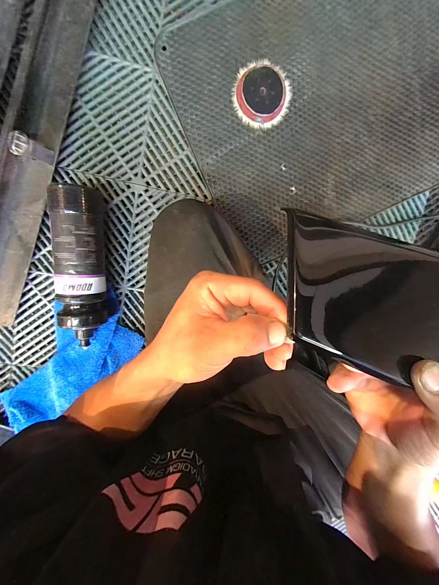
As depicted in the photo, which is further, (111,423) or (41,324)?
(41,324)

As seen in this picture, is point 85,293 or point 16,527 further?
point 85,293

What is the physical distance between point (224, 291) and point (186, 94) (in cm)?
43.9

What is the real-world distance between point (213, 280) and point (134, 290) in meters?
0.353

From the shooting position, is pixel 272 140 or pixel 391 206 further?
pixel 391 206

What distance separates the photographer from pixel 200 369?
161mm

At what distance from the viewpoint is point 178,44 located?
1.350ft

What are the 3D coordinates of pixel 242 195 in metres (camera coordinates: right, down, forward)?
(0.045, -0.190, 0.468)

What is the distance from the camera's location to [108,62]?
0.422 meters

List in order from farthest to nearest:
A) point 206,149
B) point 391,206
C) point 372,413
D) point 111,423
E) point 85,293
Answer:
point 391,206
point 206,149
point 85,293
point 111,423
point 372,413

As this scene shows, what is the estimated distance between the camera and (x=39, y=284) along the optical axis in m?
0.470

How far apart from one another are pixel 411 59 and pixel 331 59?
0.506 feet

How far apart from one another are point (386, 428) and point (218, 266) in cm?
26.7

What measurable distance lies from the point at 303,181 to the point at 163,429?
0.488 m

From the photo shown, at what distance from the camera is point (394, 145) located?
1.583 ft

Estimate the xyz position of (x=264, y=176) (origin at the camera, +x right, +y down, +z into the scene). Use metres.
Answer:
(0.087, -0.225, 0.464)

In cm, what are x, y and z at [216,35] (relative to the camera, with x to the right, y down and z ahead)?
(-0.5, -44.3, 41.4)

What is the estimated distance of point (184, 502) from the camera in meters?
0.199

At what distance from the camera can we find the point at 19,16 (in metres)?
0.386

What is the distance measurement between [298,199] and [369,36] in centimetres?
31.2

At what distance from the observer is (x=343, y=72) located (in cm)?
45.2

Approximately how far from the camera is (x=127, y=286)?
484mm

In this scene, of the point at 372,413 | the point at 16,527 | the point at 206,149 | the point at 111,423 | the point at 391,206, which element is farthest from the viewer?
the point at 391,206
